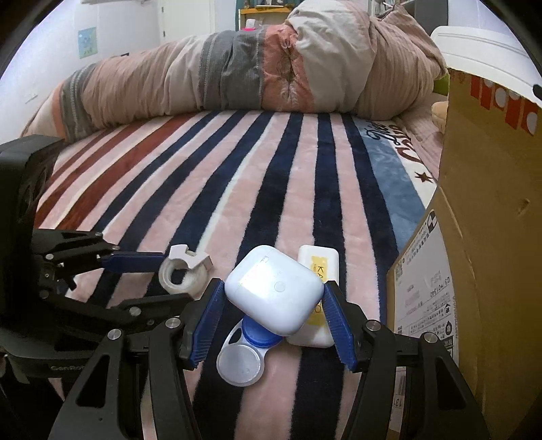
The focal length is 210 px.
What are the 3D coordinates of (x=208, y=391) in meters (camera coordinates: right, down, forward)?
(-0.042, 0.110, 0.107)

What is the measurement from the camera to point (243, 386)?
11.1cm

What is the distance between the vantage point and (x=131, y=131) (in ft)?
1.377

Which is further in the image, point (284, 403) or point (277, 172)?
point (277, 172)

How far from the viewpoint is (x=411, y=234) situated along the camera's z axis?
0.199 metres

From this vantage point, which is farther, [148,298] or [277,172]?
[277,172]

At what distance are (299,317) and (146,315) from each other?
0.293 ft

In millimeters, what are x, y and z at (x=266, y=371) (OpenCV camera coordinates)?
(-3, 96, 119)

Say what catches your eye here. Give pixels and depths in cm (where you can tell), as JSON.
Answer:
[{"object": "rolled duvet", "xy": [236, 70], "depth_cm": 36.6}, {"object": "tall cardboard box", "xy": [491, 237]}, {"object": "white earbud case", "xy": [274, 292], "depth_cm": 10.6}]

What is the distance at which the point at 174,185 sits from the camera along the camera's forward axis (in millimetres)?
252

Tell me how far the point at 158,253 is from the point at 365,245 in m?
0.192

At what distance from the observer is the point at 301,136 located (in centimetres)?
35.6

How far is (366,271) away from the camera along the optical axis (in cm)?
17.3

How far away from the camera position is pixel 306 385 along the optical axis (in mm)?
112

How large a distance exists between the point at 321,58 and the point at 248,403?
1.744 ft

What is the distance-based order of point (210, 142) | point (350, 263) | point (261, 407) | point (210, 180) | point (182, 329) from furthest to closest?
point (210, 142) → point (210, 180) → point (350, 263) → point (261, 407) → point (182, 329)

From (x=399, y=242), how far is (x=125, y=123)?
0.727 m

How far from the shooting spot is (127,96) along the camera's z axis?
0.369 m
